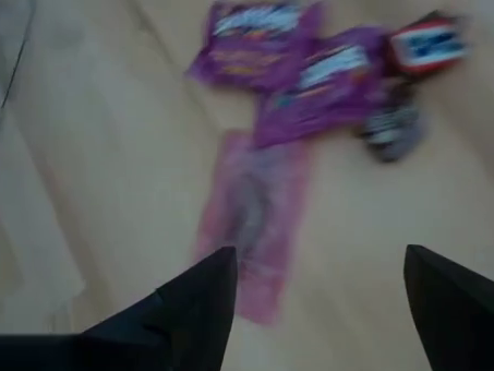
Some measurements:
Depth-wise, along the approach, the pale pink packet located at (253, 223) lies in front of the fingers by 0.104 metres.
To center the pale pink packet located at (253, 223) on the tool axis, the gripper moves 0.027 metres to the left and 0.036 metres down.
